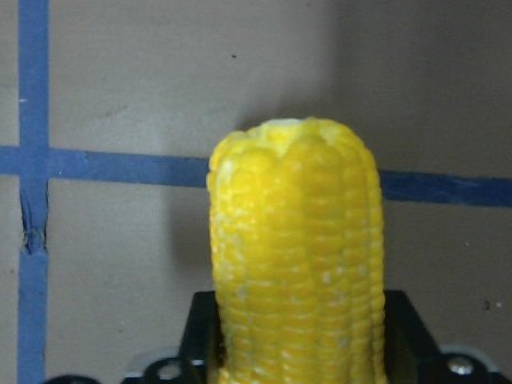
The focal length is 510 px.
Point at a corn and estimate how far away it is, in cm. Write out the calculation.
Pixel: (293, 185)
Endpoints: (213, 265), (382, 256)
Size in the image = sqrt((382 - 213)**2 + (265 - 256)**2) = 169 px
True size ~ 4.6 cm
Depth = focal length * true size / size in the image = 510 * 4.6 / 169 = 13.9 cm
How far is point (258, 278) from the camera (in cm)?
13.2
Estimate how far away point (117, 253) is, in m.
0.180
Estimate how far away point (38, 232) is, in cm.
17.9
